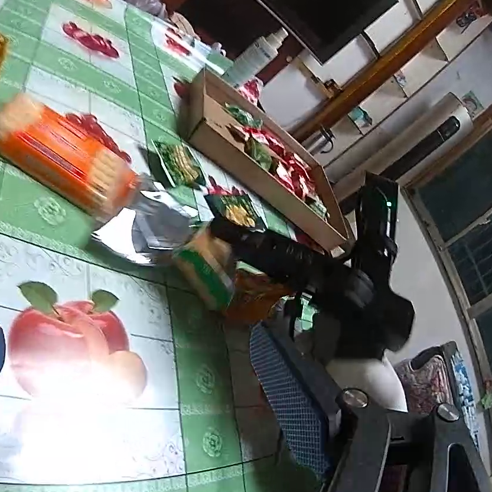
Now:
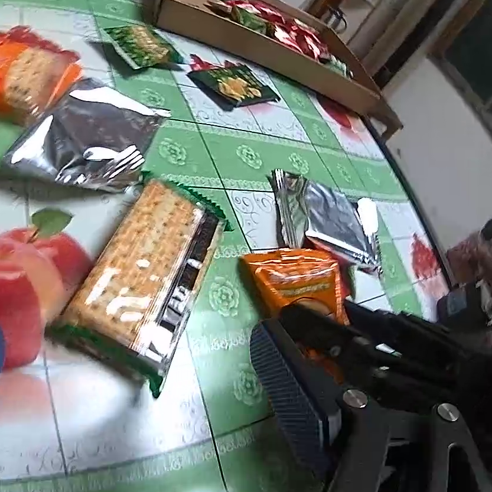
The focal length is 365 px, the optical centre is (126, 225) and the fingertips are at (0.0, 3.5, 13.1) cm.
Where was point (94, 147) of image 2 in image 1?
[156, 239]
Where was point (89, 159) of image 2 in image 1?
[152, 248]
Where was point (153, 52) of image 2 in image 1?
[187, 173]
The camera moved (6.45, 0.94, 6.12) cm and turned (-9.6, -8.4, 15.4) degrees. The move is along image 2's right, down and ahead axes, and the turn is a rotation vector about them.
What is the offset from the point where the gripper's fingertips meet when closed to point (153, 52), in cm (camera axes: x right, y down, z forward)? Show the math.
Same point in image 1: (187, 173)
Lens distortion: significant, but it mostly cancels in the depth
With the camera's turn undone = (187, 173) rotated by (9.6, 8.4, -15.4) degrees = (221, 83)
Disparity in x = 221 - 153 = 68 px
Pixels from centre = 221 - 126 = 95 px
Depth = (focal length * move right - pixels from centre * move ahead) / disparity = (365 * 6.45 - 95 * 6.12) / 68 = (2354.25 - 581.4) / 68 = 1772.85 / 68 = 26.1 cm
Right of the camera ≈ 2.1 cm
Down from the camera ≈ -13.5 cm
Offset = (right, down, depth) - fingertips = (2.1, -13.5, 26.1) - (0.0, 3.5, 13.1) = (2.1, -17.0, 13.0) cm
Between the fingers? no
